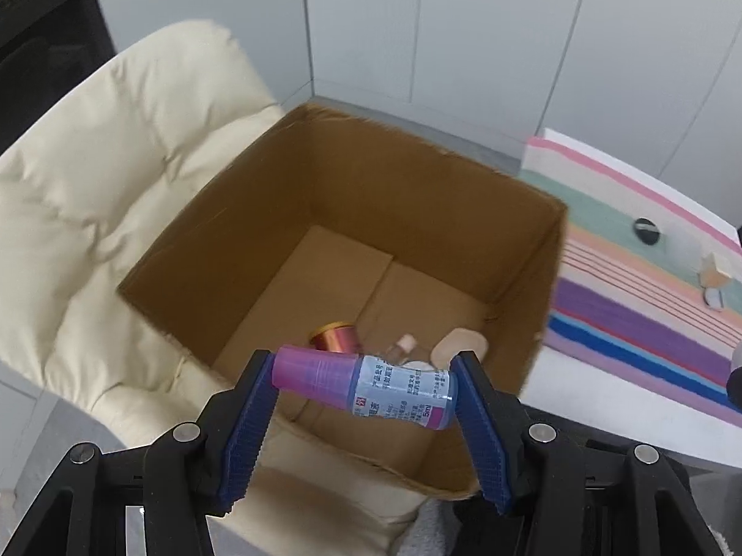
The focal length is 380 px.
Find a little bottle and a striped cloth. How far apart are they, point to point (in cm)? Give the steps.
Little bottle: at (362, 385), depth: about 10.2 cm
Striped cloth: at (630, 314), depth: about 43.6 cm
Offset across the image: about 39.0 cm
Depth offset = 43.6 - 10.2 = 33.4 cm
Straight-line distance = sqrt(offset across the image^2 + depth offset^2) = sqrt(39.0^2 + 33.4^2) = 51.3 cm
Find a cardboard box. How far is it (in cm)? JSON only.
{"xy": [341, 217], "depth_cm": 51.1}
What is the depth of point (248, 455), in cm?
7.9
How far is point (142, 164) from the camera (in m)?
0.412
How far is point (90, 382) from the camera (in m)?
0.311
